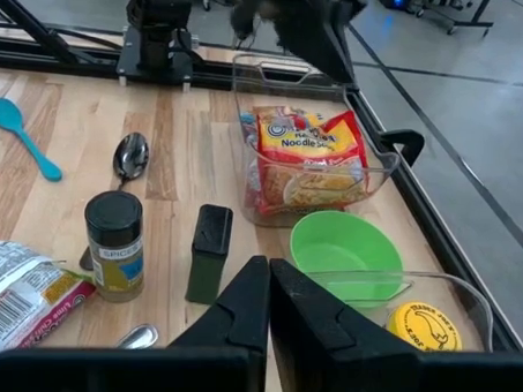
For the ramen packet @ (312, 163) versus the yellow-lidded jar @ (420, 324), closer to the camera is the yellow-lidded jar.
Edge to edge, the spice jar @ (114, 206) spans 4.2 centimetres.
The real-world distance between the ramen packet @ (312, 163) and the spice jar @ (114, 206) is approximately 22.1 centimetres.
The depth at the spice jar @ (114, 206) is 29.5 centimetres.
